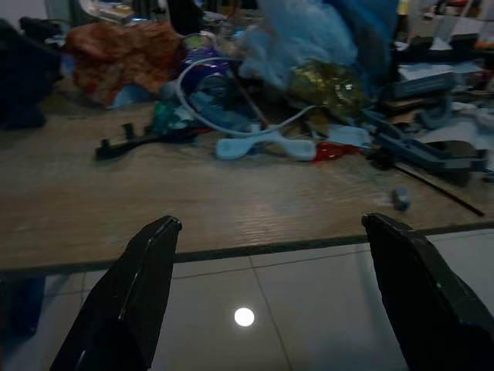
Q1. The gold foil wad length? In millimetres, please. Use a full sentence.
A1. The real-world length of the gold foil wad comes to approximately 106 millimetres.

